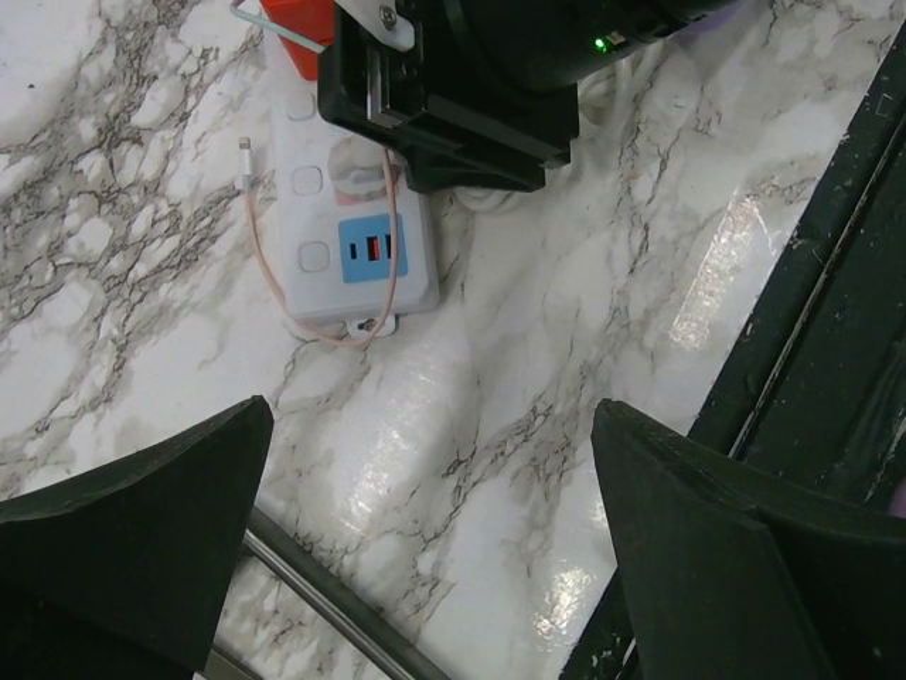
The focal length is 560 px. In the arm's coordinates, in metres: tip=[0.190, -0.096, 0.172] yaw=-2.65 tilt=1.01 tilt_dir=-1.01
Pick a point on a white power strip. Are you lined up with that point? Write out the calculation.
White power strip: at (331, 191)
Going straight down, the gripper lands at: (477, 419)
Gap right in the picture ≈ -0.073 m
Gap up in the picture ≈ 0.117 m
Picture right, in the arm's axes = (cos(yaw), sin(yaw)) = (cos(-2.65), sin(-2.65)) = (-0.882, -0.472)
Picture up, in the arm's axes = (-sin(yaw), cos(yaw)) = (0.472, -0.882)
Move = gap right · picture right + gap up · picture up = -0.073 · (-0.882, -0.472) + 0.117 · (0.472, -0.882) = (0.120, -0.069) m
New position = tip + move = (0.190, -0.096) + (0.120, -0.069) = (0.310, -0.165) m
Distance to move = √(0.120² + (-0.069)²) = 0.138 m
Lined up (within 0.02 m)? 0.138 ≥ 0.02, so no
